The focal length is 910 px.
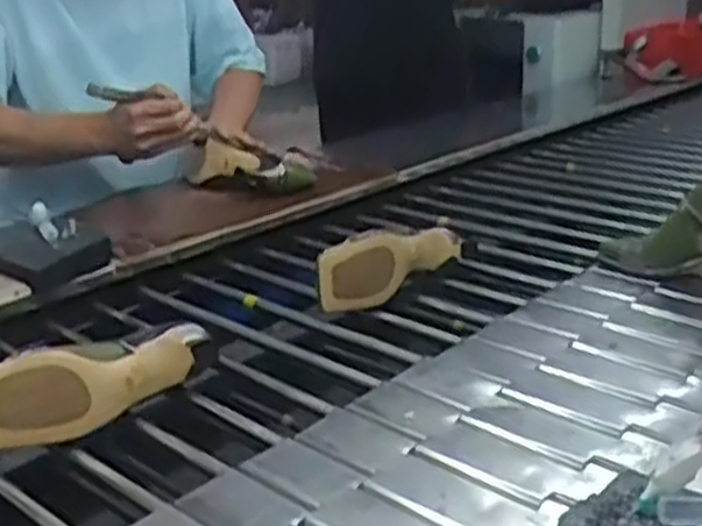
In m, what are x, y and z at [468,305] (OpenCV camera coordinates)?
(0.137, 0.050, 1.063)

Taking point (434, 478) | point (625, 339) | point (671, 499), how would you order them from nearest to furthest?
point (671, 499)
point (434, 478)
point (625, 339)

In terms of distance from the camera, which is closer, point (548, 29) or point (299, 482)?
point (299, 482)

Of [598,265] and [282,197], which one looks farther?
[282,197]

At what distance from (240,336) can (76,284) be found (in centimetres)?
23.6

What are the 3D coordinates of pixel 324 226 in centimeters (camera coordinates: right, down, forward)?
(-4.0, -5.5, 138.2)

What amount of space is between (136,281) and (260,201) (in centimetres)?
24.4

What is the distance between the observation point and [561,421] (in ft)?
2.631

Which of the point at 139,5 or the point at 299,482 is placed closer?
the point at 299,482

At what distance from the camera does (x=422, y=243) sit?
3.627ft

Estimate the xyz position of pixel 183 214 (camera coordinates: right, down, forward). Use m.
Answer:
(-0.266, -0.077, 1.465)

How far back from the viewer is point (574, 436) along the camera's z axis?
773 millimetres

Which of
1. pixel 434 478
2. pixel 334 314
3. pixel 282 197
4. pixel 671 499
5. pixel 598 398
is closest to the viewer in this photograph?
pixel 671 499

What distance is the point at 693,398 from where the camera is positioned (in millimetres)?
825

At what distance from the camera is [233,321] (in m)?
1.035

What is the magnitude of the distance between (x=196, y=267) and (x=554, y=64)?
1.599 metres

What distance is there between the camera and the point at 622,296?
1.051 meters

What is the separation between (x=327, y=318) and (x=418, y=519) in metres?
0.381

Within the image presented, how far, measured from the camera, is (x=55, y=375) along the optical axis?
31.16 inches

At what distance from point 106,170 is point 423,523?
3.486 ft

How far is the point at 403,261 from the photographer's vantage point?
108.4cm

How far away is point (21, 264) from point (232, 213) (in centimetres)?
41.9

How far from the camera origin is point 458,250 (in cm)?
113.9
